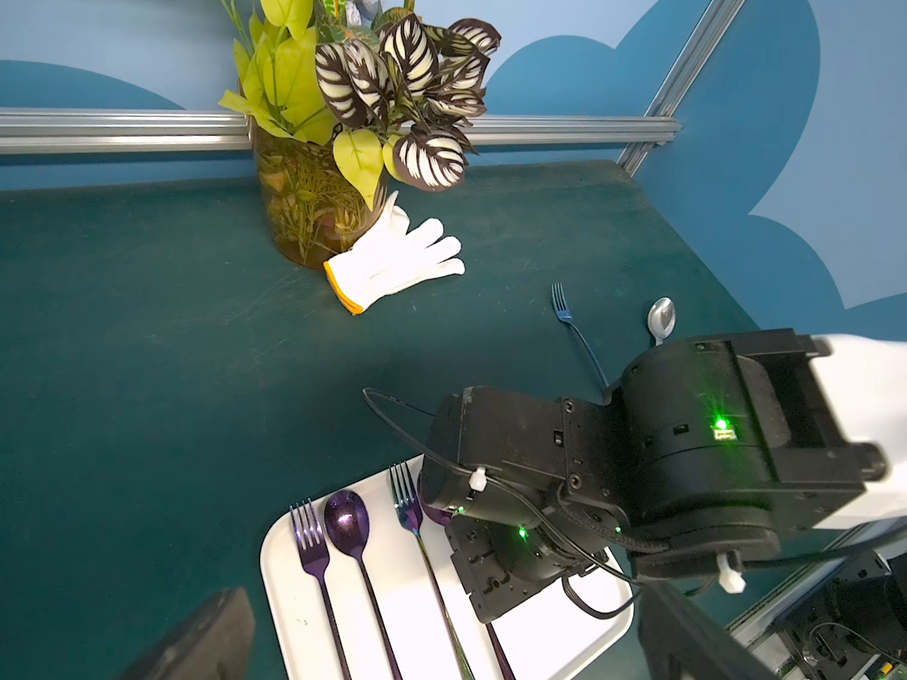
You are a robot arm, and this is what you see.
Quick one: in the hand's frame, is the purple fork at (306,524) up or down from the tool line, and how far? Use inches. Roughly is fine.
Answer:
down: 8
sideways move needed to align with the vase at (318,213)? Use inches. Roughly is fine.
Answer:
left: 6
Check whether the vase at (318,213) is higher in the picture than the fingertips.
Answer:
yes
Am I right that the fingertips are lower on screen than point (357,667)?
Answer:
no
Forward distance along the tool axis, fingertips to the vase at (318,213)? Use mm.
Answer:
408
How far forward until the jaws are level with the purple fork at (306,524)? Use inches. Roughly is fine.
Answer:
8
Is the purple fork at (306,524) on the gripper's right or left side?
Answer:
left
